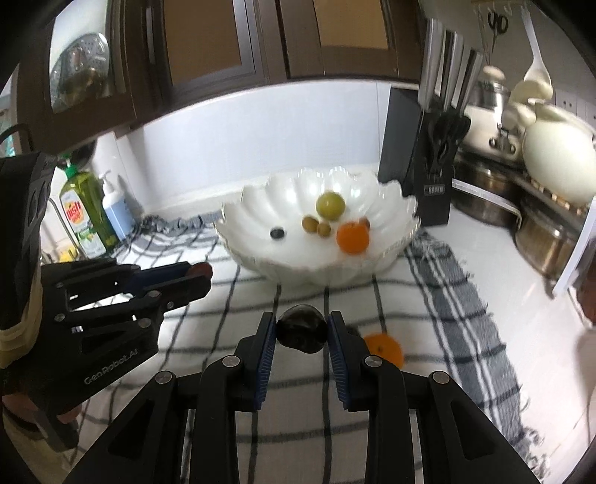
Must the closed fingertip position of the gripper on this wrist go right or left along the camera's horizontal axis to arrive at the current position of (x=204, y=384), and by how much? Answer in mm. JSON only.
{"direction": "left", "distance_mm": 34}

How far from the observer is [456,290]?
0.24m

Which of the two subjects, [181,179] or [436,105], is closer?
[436,105]

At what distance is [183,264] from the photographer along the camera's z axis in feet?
0.50

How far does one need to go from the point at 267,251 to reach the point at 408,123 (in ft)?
0.93

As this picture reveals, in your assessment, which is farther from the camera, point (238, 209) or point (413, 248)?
point (238, 209)

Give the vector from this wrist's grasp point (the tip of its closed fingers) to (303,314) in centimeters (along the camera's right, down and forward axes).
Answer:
(0.0, -0.5, -0.8)

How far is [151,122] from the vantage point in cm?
35.0

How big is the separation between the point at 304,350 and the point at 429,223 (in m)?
0.33

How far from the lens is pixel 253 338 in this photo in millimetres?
97

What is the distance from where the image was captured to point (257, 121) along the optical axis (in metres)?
0.39

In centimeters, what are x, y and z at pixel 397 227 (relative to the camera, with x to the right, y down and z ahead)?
(13.1, -4.0, 29.3)

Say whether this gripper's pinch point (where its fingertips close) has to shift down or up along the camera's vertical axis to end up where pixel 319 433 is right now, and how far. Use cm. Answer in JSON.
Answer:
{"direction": "down", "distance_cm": 10.7}

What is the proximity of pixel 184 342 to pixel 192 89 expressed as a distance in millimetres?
588

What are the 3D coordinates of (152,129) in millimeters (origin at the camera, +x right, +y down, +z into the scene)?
(-320, -272, 359)

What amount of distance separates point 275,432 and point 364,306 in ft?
0.53

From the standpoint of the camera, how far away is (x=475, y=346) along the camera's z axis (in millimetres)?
173

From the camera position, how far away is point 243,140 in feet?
1.36

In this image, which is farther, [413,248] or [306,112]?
[306,112]

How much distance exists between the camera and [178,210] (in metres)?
0.47

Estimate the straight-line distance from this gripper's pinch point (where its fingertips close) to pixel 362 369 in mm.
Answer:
58

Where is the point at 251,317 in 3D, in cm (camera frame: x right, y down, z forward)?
(-5.7, 7.0, 25.3)

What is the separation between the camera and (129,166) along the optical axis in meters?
0.40

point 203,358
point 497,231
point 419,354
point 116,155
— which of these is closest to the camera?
point 419,354

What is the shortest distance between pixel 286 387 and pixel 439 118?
0.35 metres

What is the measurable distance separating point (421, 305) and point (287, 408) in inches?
7.08

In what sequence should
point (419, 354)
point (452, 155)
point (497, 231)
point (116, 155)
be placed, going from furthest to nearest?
1. point (116, 155)
2. point (497, 231)
3. point (452, 155)
4. point (419, 354)
